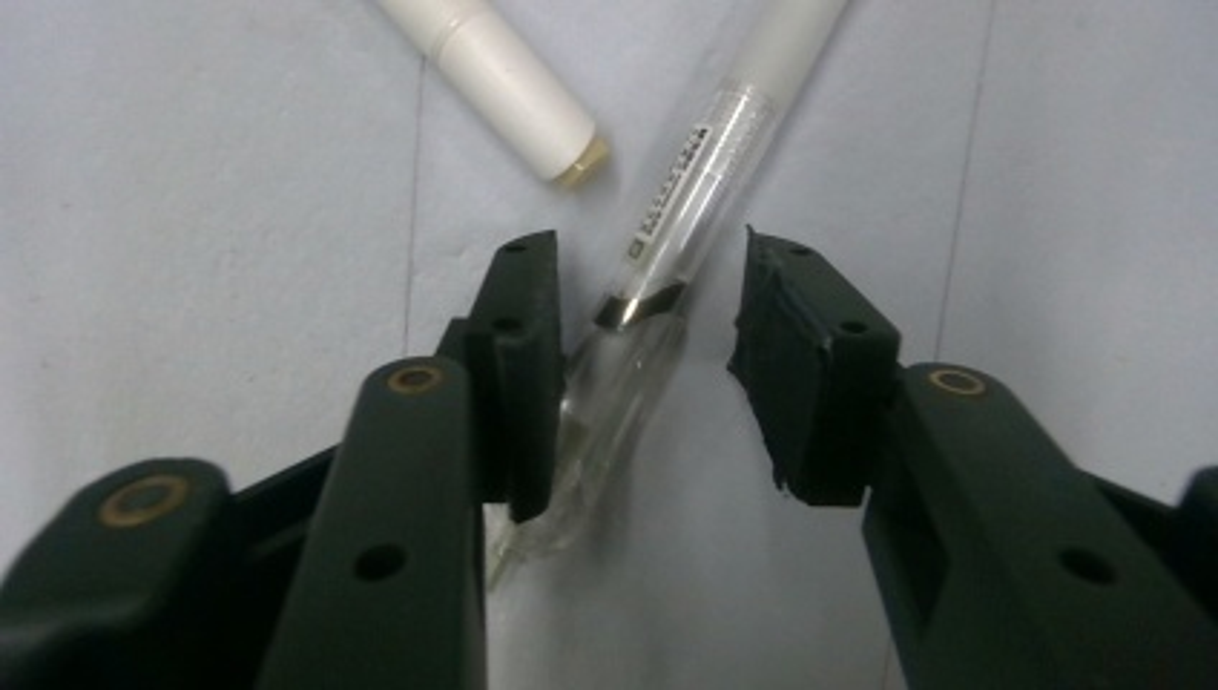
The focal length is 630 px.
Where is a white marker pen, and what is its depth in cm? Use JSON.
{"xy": [458, 33], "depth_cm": 9.8}
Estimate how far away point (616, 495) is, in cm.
11.5
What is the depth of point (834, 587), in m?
0.115
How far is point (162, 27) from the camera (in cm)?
10.7
